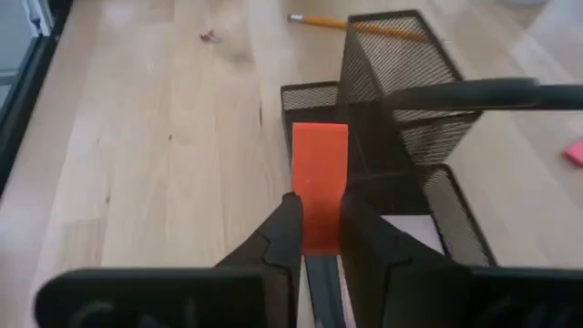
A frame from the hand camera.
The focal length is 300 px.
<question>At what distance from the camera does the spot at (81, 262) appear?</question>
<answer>From the viewpoint of this photo, the spot at (81, 262) is 219mm away.</answer>
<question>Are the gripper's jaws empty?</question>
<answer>No, they are holding an orange-red rectangular object.</answer>
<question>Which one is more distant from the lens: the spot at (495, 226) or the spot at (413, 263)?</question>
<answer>Of the spot at (495, 226) and the spot at (413, 263), the one with the larger depth is the spot at (495, 226).</answer>
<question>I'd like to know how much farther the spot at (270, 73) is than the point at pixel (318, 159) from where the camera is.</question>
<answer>From the camera, the spot at (270, 73) is more distant than the point at pixel (318, 159) by 223mm.</answer>
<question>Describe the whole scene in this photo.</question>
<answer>A black gripper holds an orange-red rectangular object above a light wooden surface. Beneath and beyond it is a black mesh desk organizer, with a yellow-orange pencil lying behind it. A pink item is partly visible at the right edge.</answer>
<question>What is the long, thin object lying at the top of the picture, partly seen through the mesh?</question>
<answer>A pencil</answer>
